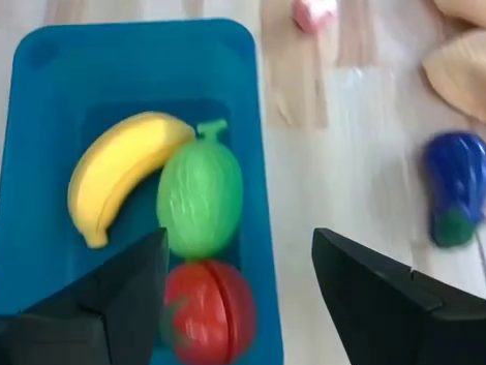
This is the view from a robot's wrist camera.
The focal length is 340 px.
**Question:** To centre the purple eggplant, which direction would be counterproductive to pan, left or right?
**Answer:** left

**Question:** To push the teal tupperware away from the purple eggplant, which side of the teal tupperware does my hand go on, left or right, from the camera's view?
**Answer:** right

**Question:** The teal tupperware would fall on which page of a book spread, left or right, if the image is printed mirrored?
**Answer:** right

**Question:** From the wrist camera's view, if the gripper slides right, is it moving toward or away from the yellow banana?
**Answer:** away from

**Question:** If this photo were turned upside down, would the yellow banana show up to the left or right of the red tomato at column 211, row 308?
**Answer:** right

